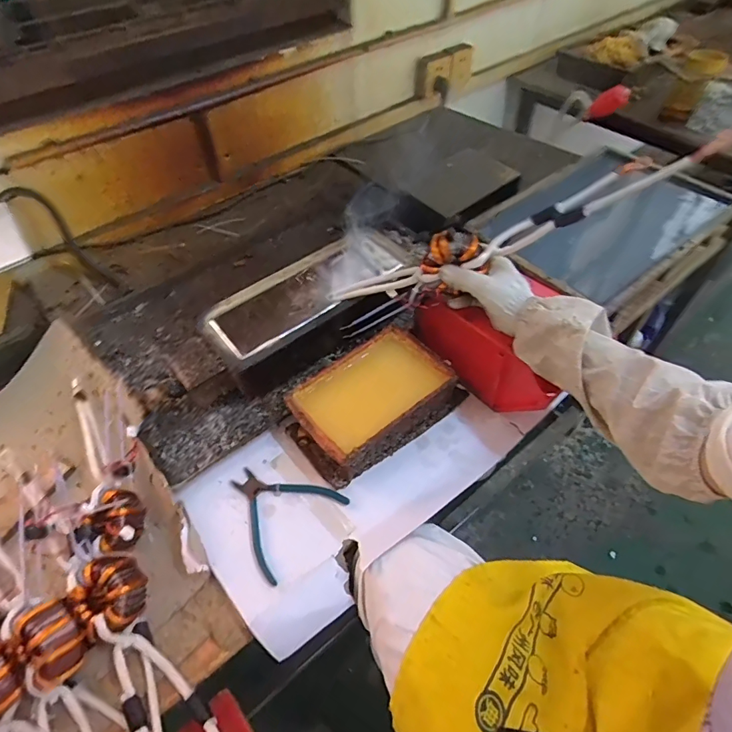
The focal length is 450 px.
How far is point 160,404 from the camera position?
0.642 metres

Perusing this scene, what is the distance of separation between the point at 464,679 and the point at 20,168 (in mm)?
992

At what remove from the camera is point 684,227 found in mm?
943

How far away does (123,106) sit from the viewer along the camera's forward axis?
865 mm

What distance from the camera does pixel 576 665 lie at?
16.34 inches

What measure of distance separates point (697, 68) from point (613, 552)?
51.41 inches

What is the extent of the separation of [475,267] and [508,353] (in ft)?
0.369

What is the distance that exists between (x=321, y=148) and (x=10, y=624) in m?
1.064

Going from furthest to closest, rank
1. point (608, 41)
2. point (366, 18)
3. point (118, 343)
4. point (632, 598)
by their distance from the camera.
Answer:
point (608, 41), point (366, 18), point (118, 343), point (632, 598)

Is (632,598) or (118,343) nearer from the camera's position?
(632,598)

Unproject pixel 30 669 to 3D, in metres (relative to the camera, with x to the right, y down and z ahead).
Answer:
(-0.330, 0.299, 0.443)

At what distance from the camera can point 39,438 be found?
2.147 ft

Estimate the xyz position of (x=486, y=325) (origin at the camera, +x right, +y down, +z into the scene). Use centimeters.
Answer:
(15.5, -5.3, 58.1)

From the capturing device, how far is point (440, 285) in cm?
58.4

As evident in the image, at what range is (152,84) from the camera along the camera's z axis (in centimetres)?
87.7

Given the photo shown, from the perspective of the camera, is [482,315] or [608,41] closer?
[482,315]

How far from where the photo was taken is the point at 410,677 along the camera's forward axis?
41.8 centimetres

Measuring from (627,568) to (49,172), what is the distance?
1.652m

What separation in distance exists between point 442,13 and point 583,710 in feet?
4.602

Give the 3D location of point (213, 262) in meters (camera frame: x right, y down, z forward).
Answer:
(-0.291, -0.198, 0.861)

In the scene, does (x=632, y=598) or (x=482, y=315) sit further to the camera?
(x=482, y=315)

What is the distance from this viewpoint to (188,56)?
88.9 centimetres

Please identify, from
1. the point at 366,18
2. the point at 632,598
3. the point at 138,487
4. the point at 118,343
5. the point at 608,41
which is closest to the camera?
the point at 632,598
